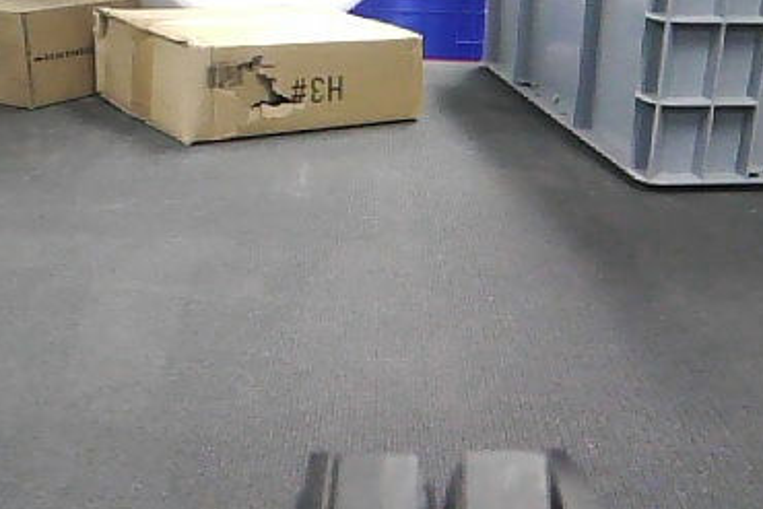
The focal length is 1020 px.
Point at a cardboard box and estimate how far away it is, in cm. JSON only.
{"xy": [203, 73], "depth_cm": 88.4}
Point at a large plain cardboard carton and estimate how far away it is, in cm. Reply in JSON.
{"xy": [27, 42], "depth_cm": 99.2}
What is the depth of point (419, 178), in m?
0.826
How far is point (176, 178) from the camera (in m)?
0.802
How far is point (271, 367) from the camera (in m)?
0.508
